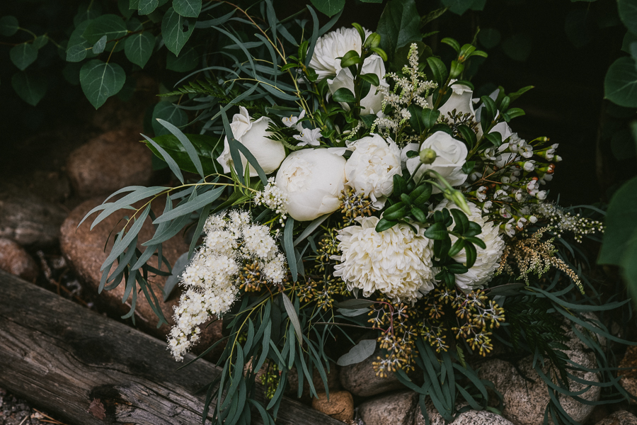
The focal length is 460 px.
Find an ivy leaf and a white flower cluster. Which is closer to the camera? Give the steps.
Ivy leaf: pixel (100, 81), depth ≈ 57.9 cm
White flower cluster: pixel (221, 273), depth ≈ 44.8 cm
Compare the depths: 44.8 < 57.9
Answer: white flower cluster
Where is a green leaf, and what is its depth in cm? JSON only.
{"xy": [182, 155], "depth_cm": 51.7}
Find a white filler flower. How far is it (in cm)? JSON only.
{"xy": [385, 260], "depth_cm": 42.6}
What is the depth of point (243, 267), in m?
0.48
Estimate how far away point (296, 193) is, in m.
0.44
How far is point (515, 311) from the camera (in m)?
0.49
